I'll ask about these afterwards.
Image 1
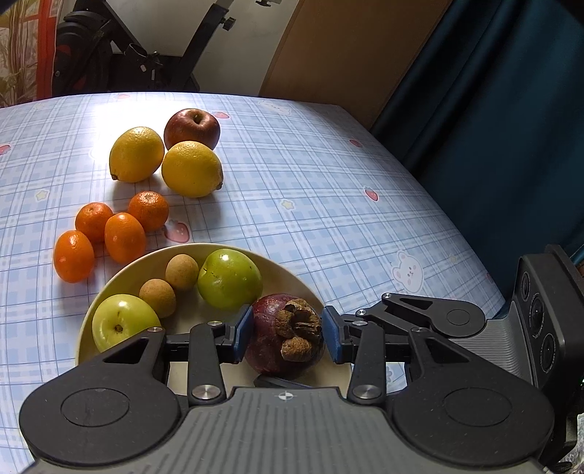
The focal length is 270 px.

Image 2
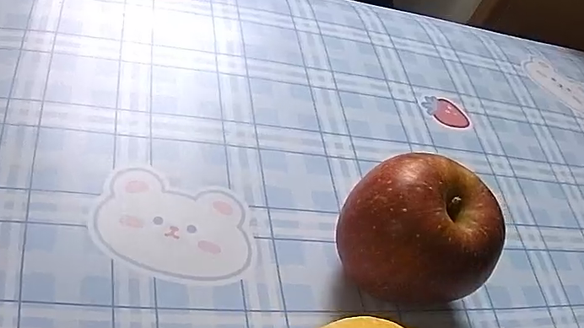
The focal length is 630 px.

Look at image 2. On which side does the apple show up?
right
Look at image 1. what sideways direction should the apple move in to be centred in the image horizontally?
right
